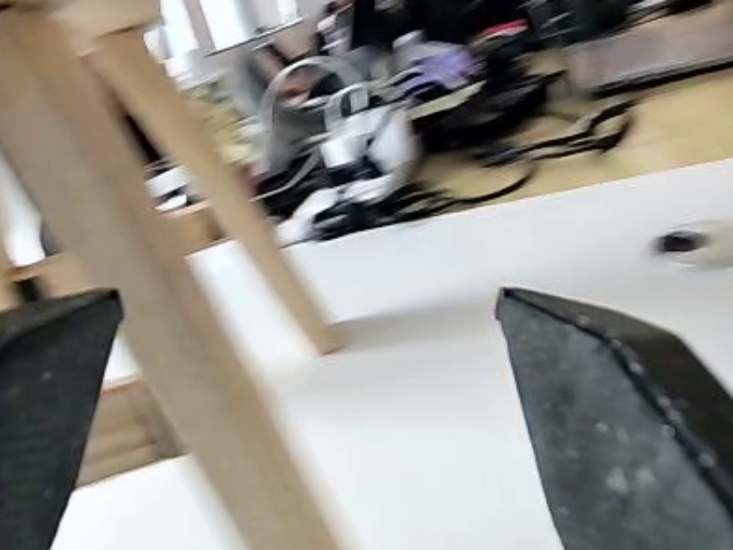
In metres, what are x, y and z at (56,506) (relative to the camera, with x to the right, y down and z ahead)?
(-0.042, 0.032, 0.074)

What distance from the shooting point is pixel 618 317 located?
3.04 inches

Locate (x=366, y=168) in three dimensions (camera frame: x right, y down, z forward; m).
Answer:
(-0.001, -0.117, 0.624)

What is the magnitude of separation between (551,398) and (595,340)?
16mm

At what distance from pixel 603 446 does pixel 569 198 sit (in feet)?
1.406

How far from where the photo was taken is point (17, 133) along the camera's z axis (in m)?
0.106

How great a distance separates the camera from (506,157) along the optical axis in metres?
0.628

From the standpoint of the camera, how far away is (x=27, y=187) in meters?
0.109

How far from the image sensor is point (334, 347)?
1.178ft

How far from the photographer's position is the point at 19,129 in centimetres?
10.6

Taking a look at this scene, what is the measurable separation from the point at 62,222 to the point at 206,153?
183 millimetres

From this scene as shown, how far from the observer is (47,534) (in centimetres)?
7.2

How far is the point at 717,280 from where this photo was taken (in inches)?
12.81

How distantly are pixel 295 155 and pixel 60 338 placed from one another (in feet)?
2.252

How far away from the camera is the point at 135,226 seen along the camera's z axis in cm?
11.4

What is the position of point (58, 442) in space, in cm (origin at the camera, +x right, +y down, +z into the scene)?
(-4.2, 2.3, 7.5)
